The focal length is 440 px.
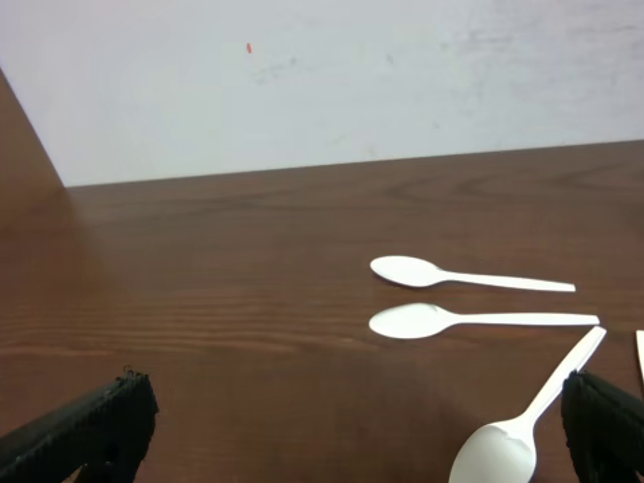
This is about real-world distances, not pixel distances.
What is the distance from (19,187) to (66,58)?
0.629ft

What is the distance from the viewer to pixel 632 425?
6.7 centimetres

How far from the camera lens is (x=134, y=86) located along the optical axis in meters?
0.593

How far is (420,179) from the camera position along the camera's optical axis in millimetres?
538

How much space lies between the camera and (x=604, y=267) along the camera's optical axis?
350 mm

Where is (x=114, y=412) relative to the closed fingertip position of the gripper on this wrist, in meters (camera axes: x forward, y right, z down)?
(-0.010, -0.045, -0.001)

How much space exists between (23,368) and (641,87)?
2.295 feet

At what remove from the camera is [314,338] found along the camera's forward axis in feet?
1.122

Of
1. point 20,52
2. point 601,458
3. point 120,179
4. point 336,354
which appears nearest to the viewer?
point 601,458

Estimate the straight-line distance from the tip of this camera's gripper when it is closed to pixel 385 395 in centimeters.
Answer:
20.7

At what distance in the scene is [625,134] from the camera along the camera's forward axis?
0.525 m

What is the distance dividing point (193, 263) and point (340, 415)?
0.815ft

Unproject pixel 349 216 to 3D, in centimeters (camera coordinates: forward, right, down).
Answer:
(49.0, 3.2, -2.8)

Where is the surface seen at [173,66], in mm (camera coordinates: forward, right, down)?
(569, -188, -224)

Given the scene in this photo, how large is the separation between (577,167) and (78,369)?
0.555 metres

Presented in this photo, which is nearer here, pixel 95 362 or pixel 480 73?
pixel 95 362

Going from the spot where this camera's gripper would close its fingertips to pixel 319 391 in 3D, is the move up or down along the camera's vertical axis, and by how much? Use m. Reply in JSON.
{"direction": "down", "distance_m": 0.069}

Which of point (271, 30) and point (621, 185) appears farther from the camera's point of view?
point (271, 30)

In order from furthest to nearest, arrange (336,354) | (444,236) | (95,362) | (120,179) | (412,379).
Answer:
(120,179) > (444,236) > (95,362) > (336,354) > (412,379)

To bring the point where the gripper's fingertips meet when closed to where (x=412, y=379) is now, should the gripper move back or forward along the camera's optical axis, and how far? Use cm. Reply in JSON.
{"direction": "forward", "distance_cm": 19.9}

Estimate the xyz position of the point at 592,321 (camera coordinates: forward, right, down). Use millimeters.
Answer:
(305, 199, 59)

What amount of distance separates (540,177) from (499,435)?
1.139 ft

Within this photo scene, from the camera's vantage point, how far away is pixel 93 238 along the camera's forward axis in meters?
0.547

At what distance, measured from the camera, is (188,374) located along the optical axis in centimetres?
33.3

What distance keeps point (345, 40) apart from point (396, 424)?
43.1cm

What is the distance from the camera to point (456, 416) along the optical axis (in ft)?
0.866

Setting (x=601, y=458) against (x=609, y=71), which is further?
(x=609, y=71)
